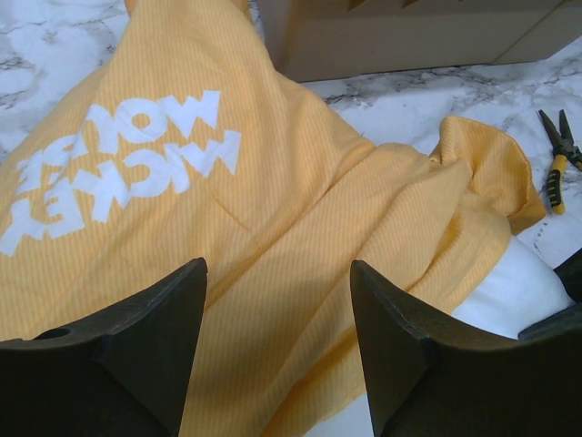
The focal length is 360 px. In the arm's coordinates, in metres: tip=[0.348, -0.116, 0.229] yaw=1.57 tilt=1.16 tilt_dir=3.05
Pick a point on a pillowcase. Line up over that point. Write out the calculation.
Pillowcase: pixel (274, 219)
Spot straight below the gripper: (271, 273)
Offset right in the picture ≈ 0.001 m
Offset up in the picture ≈ 0.028 m
Picture right, in the arm's axes = (cos(yaw), sin(yaw)) = (cos(1.57), sin(1.57)) = (0.001, 1.000)
Picture up, in the arm's axes = (-sin(yaw), cos(yaw)) = (-1.000, 0.001)
Move = offset right · picture right + offset up · picture up = 0.001 · (0.001, 1.000) + 0.028 · (-1.000, 0.001) = (-0.028, 0.001) m
Target = tip + move = (0.348, -0.116) + (-0.028, 0.001) = (0.320, -0.115) m
Length of the move = √((-0.028)² + 0.001²) = 0.028 m
Already lined up (within 0.02 m)? 0.028 ≥ 0.02, so no
